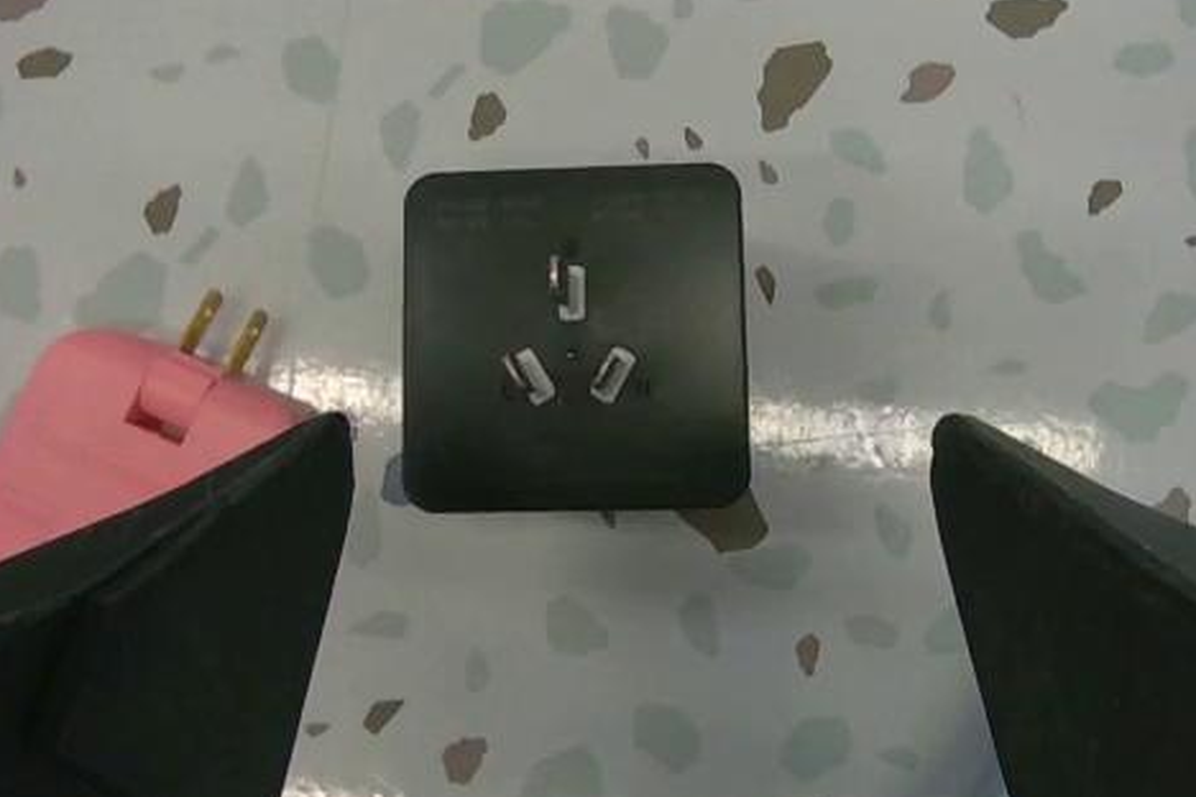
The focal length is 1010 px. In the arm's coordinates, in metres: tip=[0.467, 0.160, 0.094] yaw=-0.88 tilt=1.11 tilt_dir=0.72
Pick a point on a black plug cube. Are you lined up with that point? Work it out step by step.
Black plug cube: at (573, 343)
Spot straight below the gripper: (649, 454)
Error right in the image: about -0.012 m
Error up in the image: about 0.019 m
Image right, in the arm's axes = (cos(yaw), sin(yaw)) = (cos(-0.88), sin(-0.88)) = (0.637, -0.771)
Image up, in the arm's axes = (-sin(yaw), cos(yaw)) = (0.771, 0.637)
Move = error right * image right + error up * image up = -0.012 * (0.637, -0.771) + 0.019 * (0.771, 0.637) = (0.007, 0.021) m
Target = tip + move = (0.467, 0.160) + (0.007, 0.021) = (0.474, 0.181) m
Length of the move = sqrt(0.007^2 + 0.021^2) = 0.022 m
Lined up (within 0.02 m)? 0.022 >= 0.02, so no
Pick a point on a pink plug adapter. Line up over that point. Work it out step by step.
Pink plug adapter: at (121, 417)
Spot straight below the gripper: (649, 454)
Error right in the image: about -0.120 m
Error up in the image: about 0.013 m
Image right, in the arm's axes = (cos(yaw), sin(yaw)) = (cos(-0.88), sin(-0.88)) = (0.637, -0.771)
Image up, in the arm's axes = (-sin(yaw), cos(yaw)) = (0.771, 0.637)
Move = error right * image right + error up * image up = -0.120 * (0.637, -0.771) + 0.013 * (0.771, 0.637) = (-0.066, 0.101) m
Target = tip + move = (0.467, 0.160) + (-0.066, 0.101) = (0.401, 0.261) m
Length of the move = sqrt((-0.066)^2 + 0.101^2) = 0.121 m
Lined up before moving (within 0.02 m)? 0.121 >= 0.02, so no
